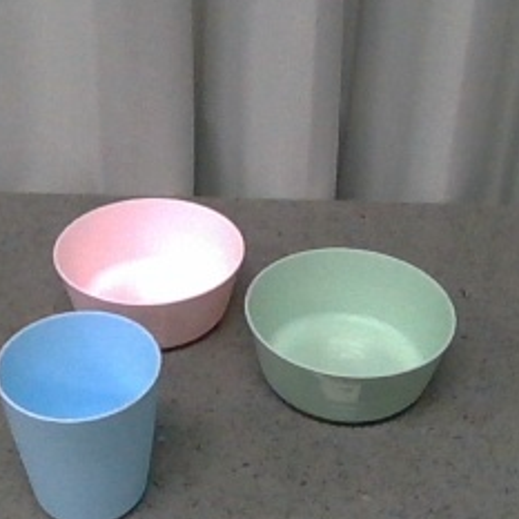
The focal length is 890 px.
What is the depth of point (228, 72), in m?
0.68
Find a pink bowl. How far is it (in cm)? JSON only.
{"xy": [154, 263], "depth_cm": 61.0}
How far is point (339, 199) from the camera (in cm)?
74.7
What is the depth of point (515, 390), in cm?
51.6
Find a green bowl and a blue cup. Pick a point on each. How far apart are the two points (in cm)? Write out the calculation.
Green bowl: at (353, 326), depth ≈ 55.3 cm
Blue cup: at (76, 375), depth ≈ 45.2 cm
Gap in the image plane ≈ 15.7 cm
Depth gap = 55.3 - 45.2 = 10.1 cm
Total distance = √(gap in the image plane² + depth gap²) = √(15.7² + 10.1²) = 18.7 cm
